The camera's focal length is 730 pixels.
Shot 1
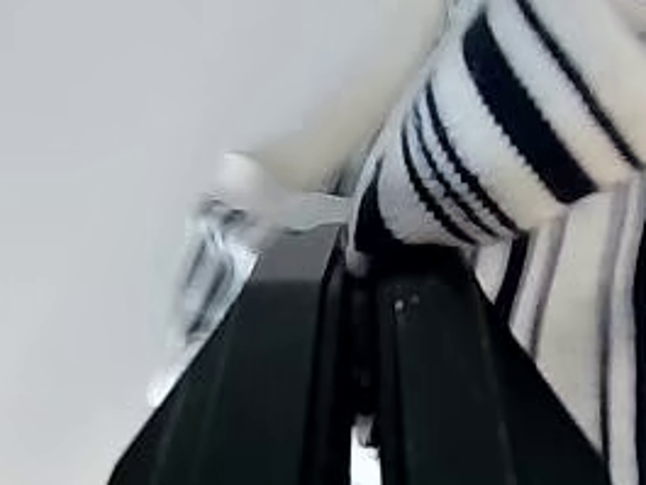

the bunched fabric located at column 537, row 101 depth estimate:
66 mm
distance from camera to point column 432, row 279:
72 mm
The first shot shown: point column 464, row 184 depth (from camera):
74 mm
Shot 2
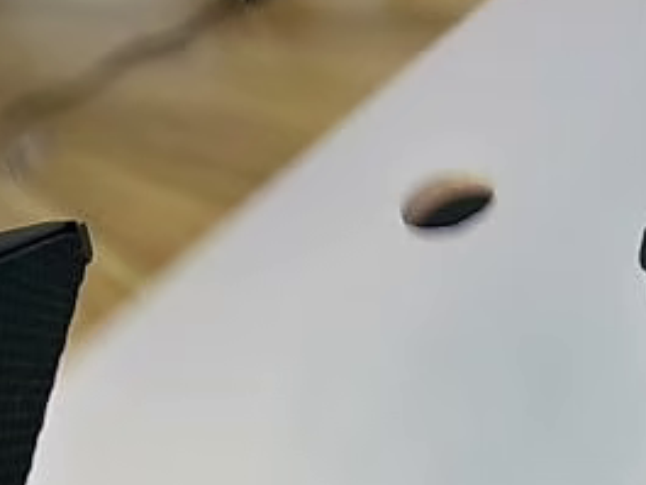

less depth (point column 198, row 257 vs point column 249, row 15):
point column 198, row 257
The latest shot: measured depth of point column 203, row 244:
408 mm
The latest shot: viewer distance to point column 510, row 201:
327 mm
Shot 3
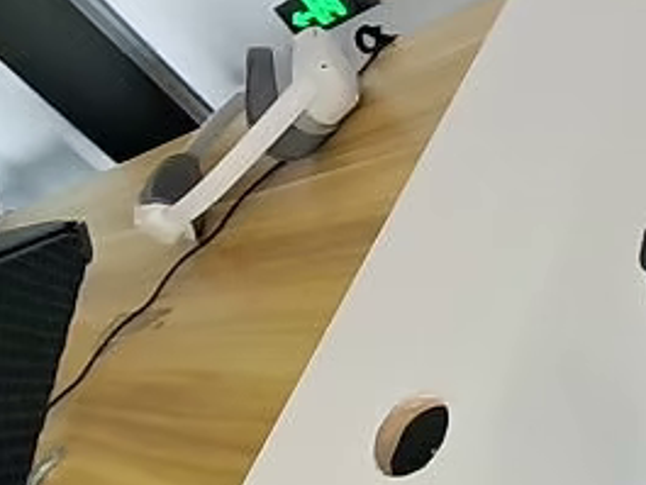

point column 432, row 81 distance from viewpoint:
697 mm
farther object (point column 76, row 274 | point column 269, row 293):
point column 269, row 293
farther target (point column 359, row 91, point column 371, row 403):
point column 359, row 91
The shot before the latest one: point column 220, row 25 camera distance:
705 mm
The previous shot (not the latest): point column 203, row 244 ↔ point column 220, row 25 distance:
365 mm
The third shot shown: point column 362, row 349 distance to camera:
456 mm
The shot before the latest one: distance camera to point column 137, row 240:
447 mm
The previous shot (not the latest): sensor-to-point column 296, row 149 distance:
461 mm
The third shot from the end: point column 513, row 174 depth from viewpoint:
71 mm
